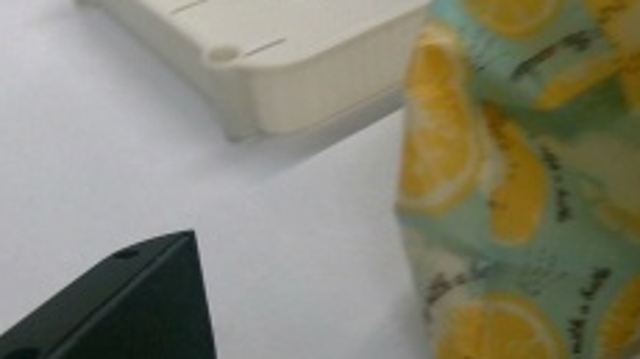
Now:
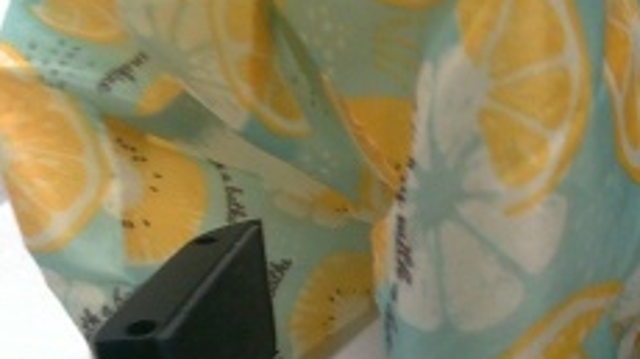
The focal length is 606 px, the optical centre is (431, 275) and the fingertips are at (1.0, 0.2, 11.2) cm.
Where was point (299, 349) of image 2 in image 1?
[596, 354]
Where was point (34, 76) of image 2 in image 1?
[461, 56]
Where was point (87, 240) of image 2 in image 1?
[460, 211]
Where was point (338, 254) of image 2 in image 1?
out of view
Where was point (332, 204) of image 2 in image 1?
out of view
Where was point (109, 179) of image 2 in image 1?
[483, 159]
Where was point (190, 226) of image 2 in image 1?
[533, 218]
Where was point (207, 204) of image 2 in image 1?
[543, 200]
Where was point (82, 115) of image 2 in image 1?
[469, 97]
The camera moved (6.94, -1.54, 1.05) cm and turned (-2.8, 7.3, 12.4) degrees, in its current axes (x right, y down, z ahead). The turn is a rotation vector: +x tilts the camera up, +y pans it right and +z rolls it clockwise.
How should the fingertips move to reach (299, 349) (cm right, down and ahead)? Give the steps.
Match in image 1: (596, 354)
Lens distortion: small
Without the rotation = (596, 354) rotated by (2.8, -7.3, -12.4) degrees = (525, 295)
Shift in x = 525 - 299 = 226 px
Pixels from centre = 525 - 431 = 94 px
Depth = (focal length · move right - pixels from centre · move ahead) / shift = (606 · 6.94 - 94 · 1.05) / 226 = (4205.64 - 98.7) / 226 = 4106.94 / 226 = 18.2 cm
Right of the camera = (x - centre x) · depth / focal length = (299 - 431) · 18.2 / 606 = -4.0 cm
Down from the camera = (y - centre y) · depth / focal length = (349 - 275) · 18.2 / 606 = 2.2 cm
From the fingertips = (right, down, depth) - fingertips = (-4.0, 2.2, 18.2) - (1.0, 0.2, 11.2) = (-5.0, 2.0, 7.0) cm
Between the fingers? no
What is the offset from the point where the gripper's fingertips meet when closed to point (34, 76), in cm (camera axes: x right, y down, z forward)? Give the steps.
Match in image 1: (461, 56)
Lens distortion: small
Without the rotation = (461, 56) rotated by (2.8, -7.3, -12.4) degrees = (332, 28)
Shift in x = 332 - 34 = 298 px
Pixels from centre = 332 - 431 = -99 px
Depth = (focal length · move right - pixels from centre · move ahead) / shift = (606 · 6.94 - (-99) · 1.05) / 298 = (4205.64 - (-103.95)) / 298 = 4309.59 / 298 = 14.5 cm
Right of the camera = (x - centre x) · depth / focal length = (34 - 431) · 14.5 / 606 = -9.5 cm
Down from the camera = (y - centre y) · depth / focal length = (76 - 275) · 14.5 / 606 = -4.8 cm
From the fingertips = (right, down, depth) - fingertips = (-9.5, -4.8, 14.5) - (1.0, 0.2, 11.2) = (-10.5, -5.0, 3.3) cm
Between the fingers? no
